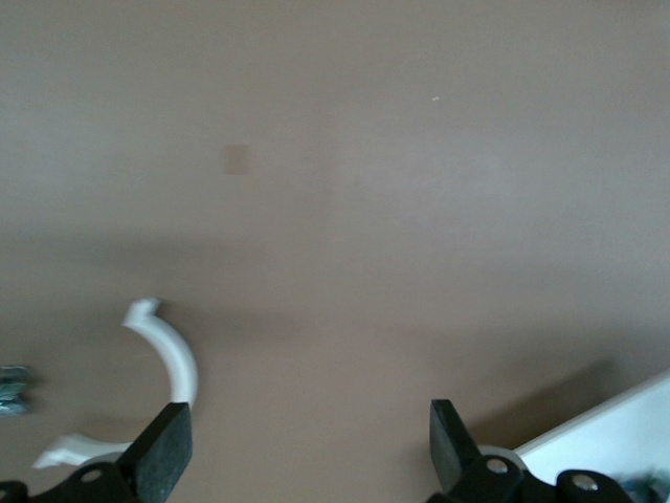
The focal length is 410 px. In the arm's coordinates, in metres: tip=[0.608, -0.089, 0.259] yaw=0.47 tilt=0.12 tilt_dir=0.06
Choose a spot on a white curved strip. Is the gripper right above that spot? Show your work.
White curved strip: at (73, 450)
Where the gripper would land: (301, 281)
Offset right in the image ≈ -0.239 m
Offset up in the image ≈ -0.164 m
Image right, in the arm's axes = (cos(yaw), sin(yaw)) = (cos(0.47), sin(0.47)) = (0.892, 0.453)
Image up, in the arm's axes = (-sin(yaw), cos(yaw)) = (-0.453, 0.892)
Move = offset right · image right + offset up · image up = -0.239 · (0.892, 0.453) + (-0.164) · (-0.453, 0.892) = (-0.139, -0.255) m
New position = tip + move = (0.608, -0.089) + (-0.139, -0.255) = (0.469, -0.344) m
Distance to move = √((-0.139)² + (-0.255)²) = 0.290 m
Lined up (within 0.02 m)? 0.290 ≥ 0.02, so no
